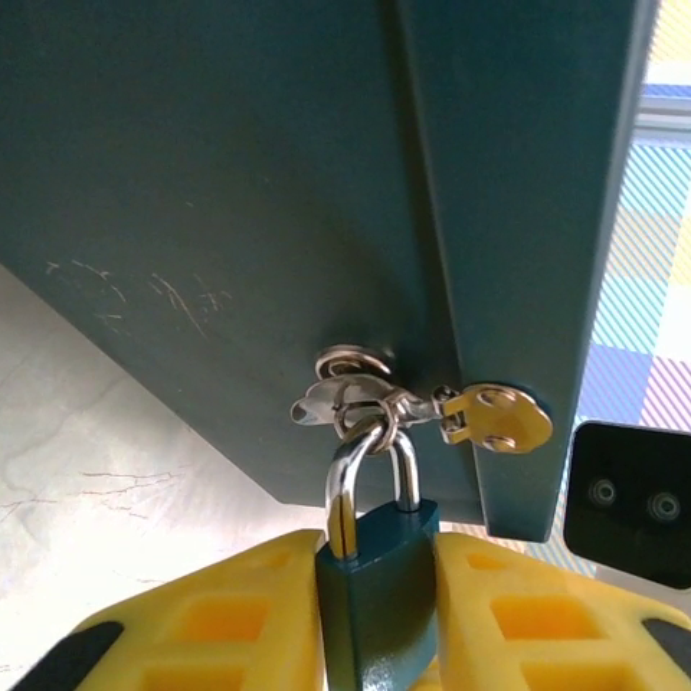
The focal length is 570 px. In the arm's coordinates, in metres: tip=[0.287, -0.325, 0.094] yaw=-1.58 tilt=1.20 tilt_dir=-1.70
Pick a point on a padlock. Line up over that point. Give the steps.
Padlock: at (375, 567)
Going straight down, the gripper lands at: (44, 450)
Error right in the picture ≈ -0.009 m, after correcting for the viewing angle (in raw pixels, the point is right of the landing spot)
Error up in the picture ≈ 0.012 m, after correcting for the viewing angle (in raw pixels, the point is below the landing spot)
Picture right, in the arm's axes = (cos(yaw), sin(yaw)) = (cos(-1.58), sin(-1.58)) = (-0.009, -1.000)
Picture up, in the arm's axes = (-sin(yaw), cos(yaw)) = (1.000, -0.009)
Move = error right × picture right + error up × picture up = -0.009 × (-0.009, -1.000) + 0.012 × (1.000, -0.009) = (0.012, 0.009) m
New position = tip + move = (0.287, -0.325) + (0.012, 0.009) = (0.299, -0.316) m
Length of the move = √(0.012² + 0.009²) = 0.015 m
Lined up before the move (within 0.02 m)? 0.015 < 0.02, so yes
